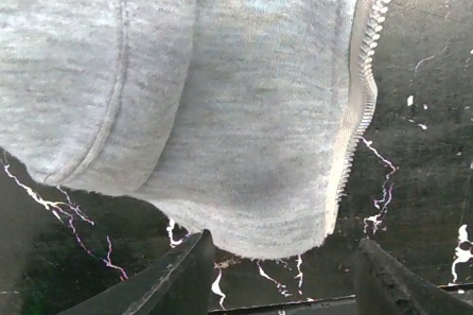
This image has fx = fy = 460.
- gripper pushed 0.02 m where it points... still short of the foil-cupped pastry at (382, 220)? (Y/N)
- There isn't a foil-cupped pastry in this view.
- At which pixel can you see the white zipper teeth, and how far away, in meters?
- (366, 68), 0.14 m
